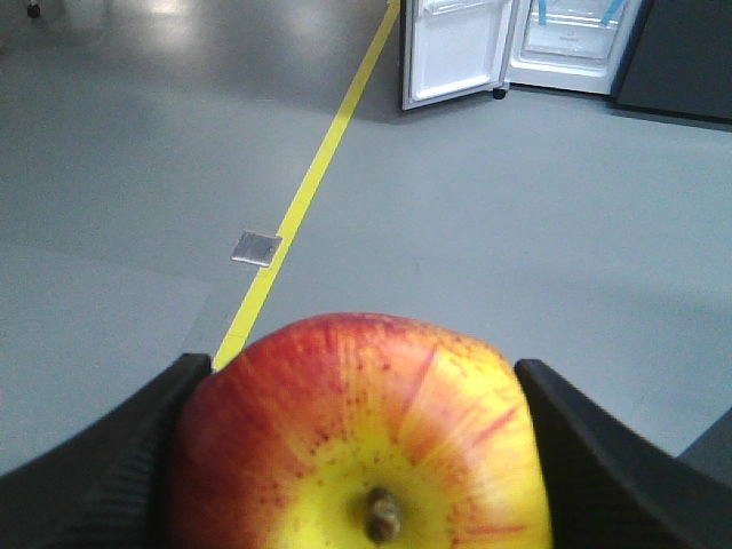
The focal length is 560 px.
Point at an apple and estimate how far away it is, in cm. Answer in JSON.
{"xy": [357, 429], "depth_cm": 9.3}
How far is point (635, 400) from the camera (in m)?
1.29
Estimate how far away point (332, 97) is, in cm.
208.2
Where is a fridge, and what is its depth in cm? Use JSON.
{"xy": [463, 46], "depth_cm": 181.8}
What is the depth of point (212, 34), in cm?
240.2
